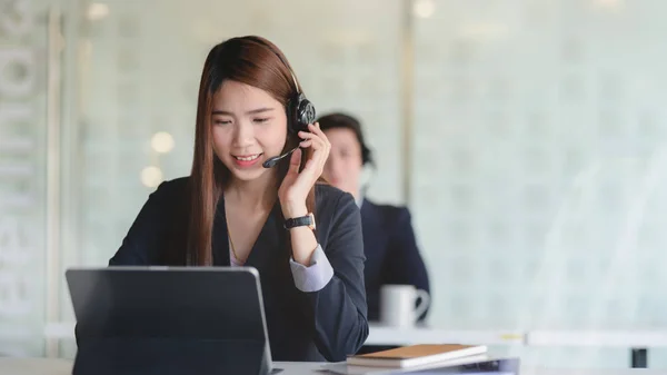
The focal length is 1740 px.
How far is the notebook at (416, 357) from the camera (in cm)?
290.0
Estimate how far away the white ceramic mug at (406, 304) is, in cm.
669.9
